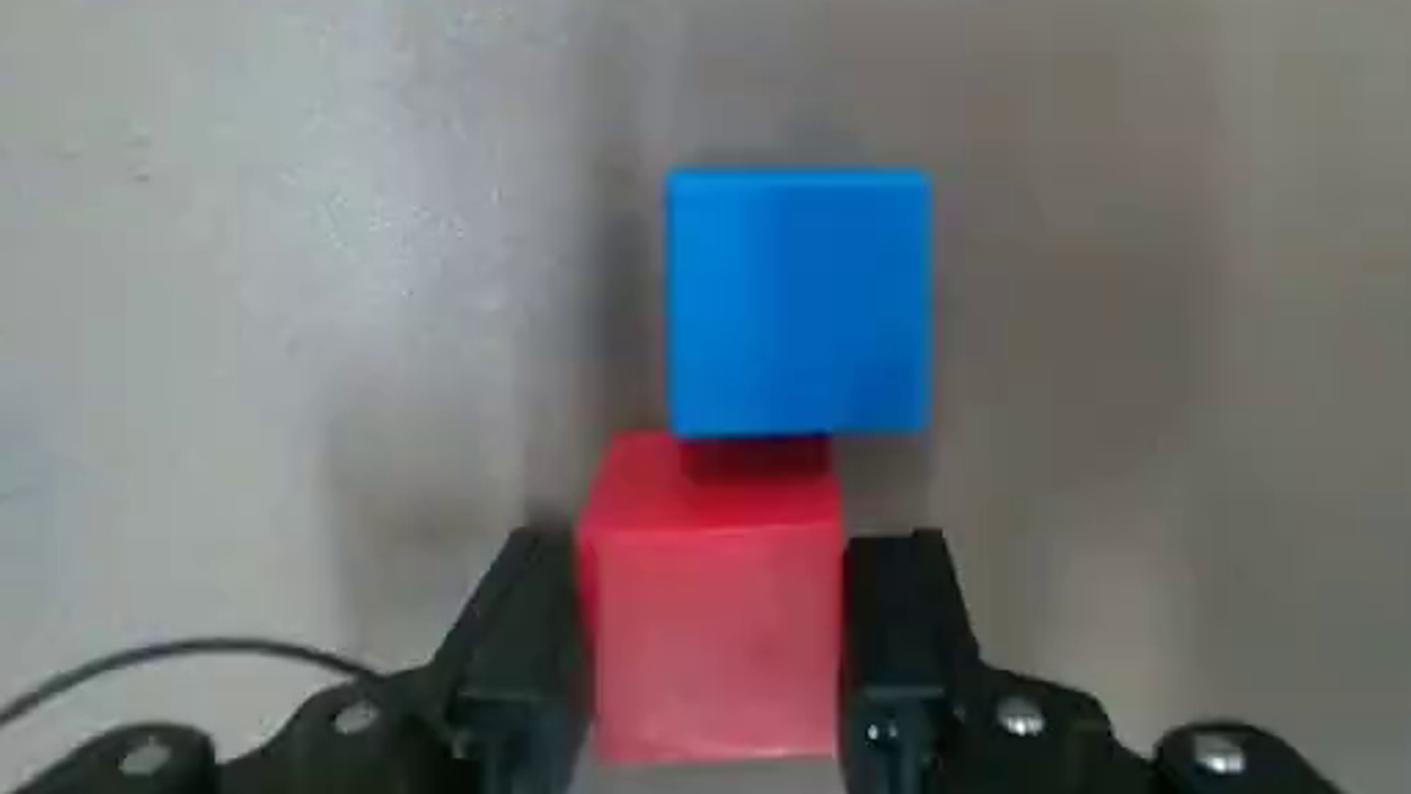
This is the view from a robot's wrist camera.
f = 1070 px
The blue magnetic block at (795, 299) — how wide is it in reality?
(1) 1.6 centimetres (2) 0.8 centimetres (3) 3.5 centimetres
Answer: 3
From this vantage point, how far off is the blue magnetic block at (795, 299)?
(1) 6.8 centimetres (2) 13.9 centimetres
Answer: 2
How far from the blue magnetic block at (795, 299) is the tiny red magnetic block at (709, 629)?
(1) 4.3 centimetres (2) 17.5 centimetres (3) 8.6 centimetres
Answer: 1
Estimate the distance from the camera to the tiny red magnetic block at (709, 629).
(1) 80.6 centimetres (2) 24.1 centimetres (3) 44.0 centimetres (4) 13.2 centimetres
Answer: 4
